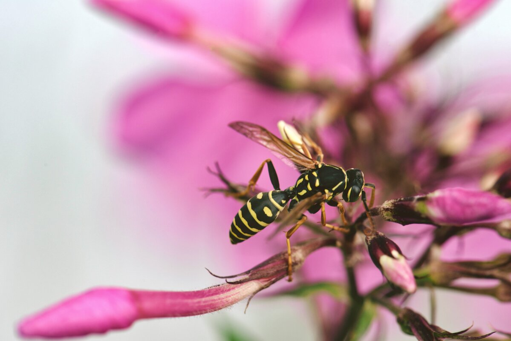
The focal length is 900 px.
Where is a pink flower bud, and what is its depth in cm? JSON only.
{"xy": [153, 302], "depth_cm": 9.1}
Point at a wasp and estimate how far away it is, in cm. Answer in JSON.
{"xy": [304, 188], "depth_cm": 9.7}
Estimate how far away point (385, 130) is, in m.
0.145
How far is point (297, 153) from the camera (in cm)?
10.0
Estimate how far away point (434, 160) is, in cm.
13.4
